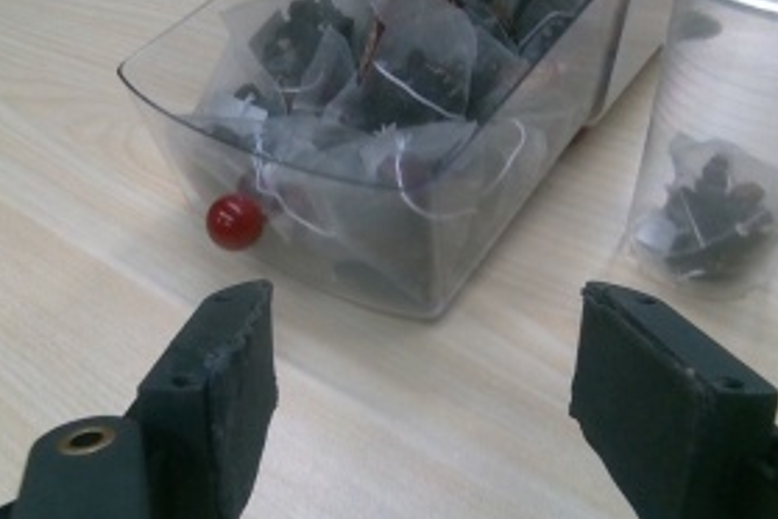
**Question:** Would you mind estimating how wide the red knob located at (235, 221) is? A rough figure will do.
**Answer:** Something like 0.02 m.

